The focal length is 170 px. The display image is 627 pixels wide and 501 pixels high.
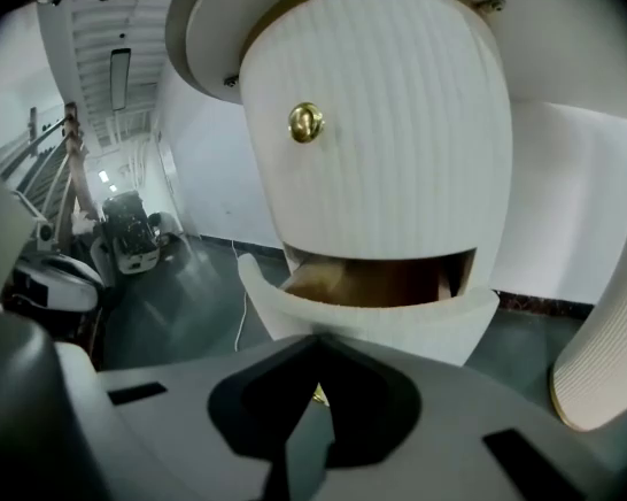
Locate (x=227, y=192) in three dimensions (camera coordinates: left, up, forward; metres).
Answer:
(0.712, 0.482, 1.308)

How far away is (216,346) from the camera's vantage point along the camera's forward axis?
2.140ft

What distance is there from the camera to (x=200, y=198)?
1.726 m

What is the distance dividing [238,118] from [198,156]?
83.0 cm

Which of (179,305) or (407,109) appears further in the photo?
(179,305)

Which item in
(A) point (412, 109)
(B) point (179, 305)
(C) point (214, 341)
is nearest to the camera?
(A) point (412, 109)

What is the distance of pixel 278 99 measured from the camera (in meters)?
0.116

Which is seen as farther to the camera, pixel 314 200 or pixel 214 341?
pixel 214 341

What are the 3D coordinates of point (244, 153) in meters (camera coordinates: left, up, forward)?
(0.452, 0.629, 0.987)

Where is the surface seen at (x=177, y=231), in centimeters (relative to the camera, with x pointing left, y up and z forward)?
(268.3, 36.9, 288.0)

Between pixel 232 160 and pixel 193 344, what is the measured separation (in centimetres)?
117.5

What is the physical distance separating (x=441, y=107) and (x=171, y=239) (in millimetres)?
3676

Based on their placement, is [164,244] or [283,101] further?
[164,244]

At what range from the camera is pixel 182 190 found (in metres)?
2.058

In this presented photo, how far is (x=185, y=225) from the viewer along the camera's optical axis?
106.85 inches

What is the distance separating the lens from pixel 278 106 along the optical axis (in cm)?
11.9

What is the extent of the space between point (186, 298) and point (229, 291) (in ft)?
1.197

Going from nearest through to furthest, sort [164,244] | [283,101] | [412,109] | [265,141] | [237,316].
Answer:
[412,109]
[283,101]
[265,141]
[237,316]
[164,244]

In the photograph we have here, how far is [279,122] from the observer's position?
126 millimetres

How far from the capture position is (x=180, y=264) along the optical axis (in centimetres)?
161.5

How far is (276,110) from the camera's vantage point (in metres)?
0.123

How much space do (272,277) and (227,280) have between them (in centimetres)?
35.0

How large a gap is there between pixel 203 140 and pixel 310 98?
1.684 metres
